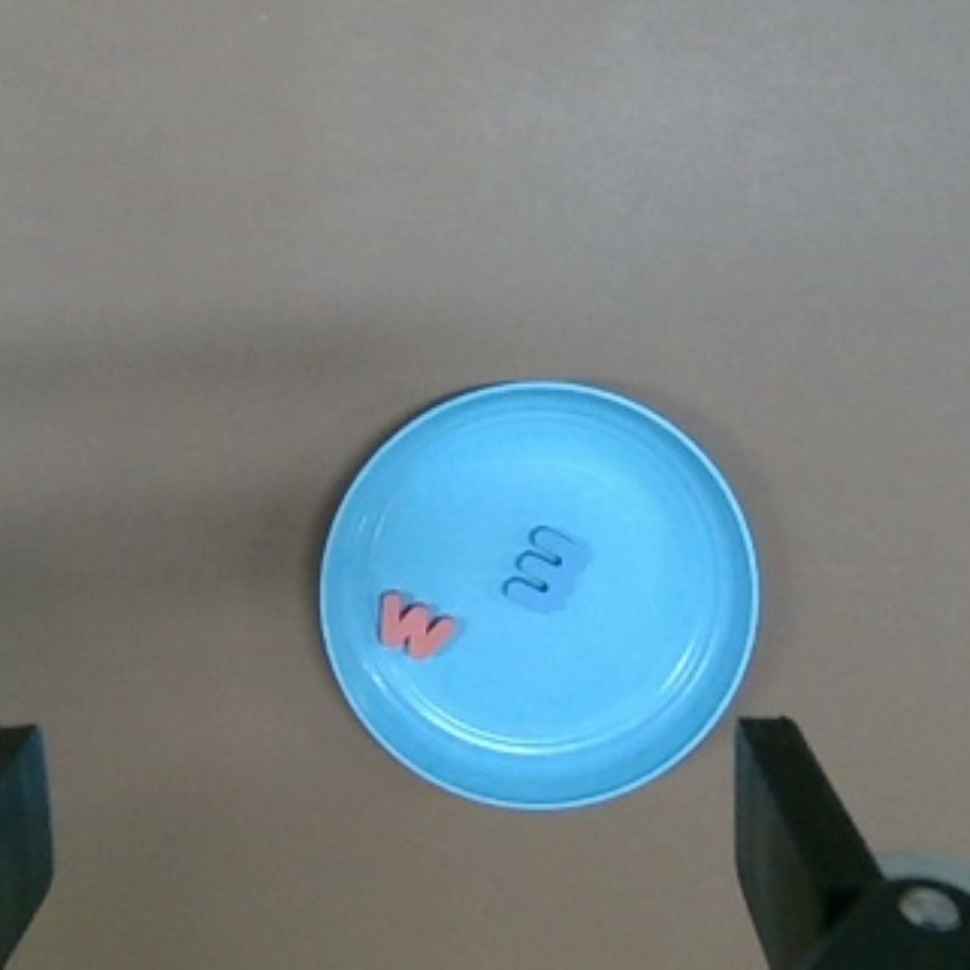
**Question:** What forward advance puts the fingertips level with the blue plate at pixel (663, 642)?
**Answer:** Still 363 millimetres.

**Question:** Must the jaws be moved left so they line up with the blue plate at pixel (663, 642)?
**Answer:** Nope.

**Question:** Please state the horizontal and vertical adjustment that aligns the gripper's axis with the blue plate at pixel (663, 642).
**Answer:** The gripper should go 103 millimetres to the right and 136 millimetres down.

